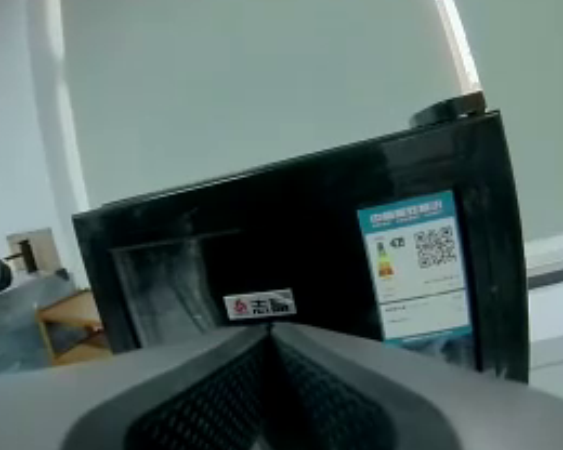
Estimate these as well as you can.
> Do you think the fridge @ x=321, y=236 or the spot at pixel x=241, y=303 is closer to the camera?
fridge @ x=321, y=236
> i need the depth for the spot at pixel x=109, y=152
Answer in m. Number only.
1.351
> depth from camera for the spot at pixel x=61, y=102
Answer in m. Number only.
1.334
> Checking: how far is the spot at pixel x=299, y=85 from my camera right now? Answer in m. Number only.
1.004
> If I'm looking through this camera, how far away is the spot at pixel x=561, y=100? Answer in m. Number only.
0.729
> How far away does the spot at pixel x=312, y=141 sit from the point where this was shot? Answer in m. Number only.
1.048
